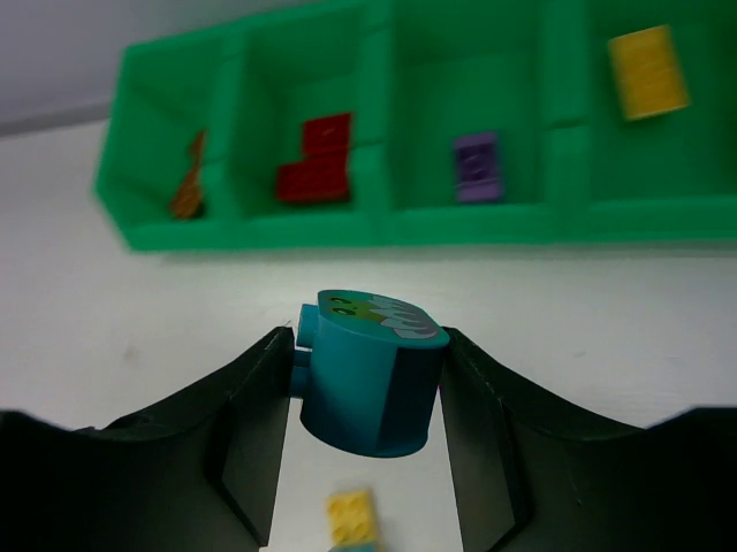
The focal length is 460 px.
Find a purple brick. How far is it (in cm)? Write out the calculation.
Position in the image: (479, 175)
Opposite edges: (457, 168), (497, 166)
Apparent size = √((497 − 457)² + (168 − 166)²) = 40 px
True size ≈ 2.8 cm
Depth = focal length × true size ÷ apparent size = 460 × 2.8 ÷ 40 = 32.2 cm
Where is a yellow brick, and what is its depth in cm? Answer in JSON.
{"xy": [648, 75], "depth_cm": 30.6}
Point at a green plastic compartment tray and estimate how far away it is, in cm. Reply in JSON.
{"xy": [426, 74], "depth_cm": 37.7}
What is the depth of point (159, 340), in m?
0.42
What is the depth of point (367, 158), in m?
0.29
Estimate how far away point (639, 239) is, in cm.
28.0
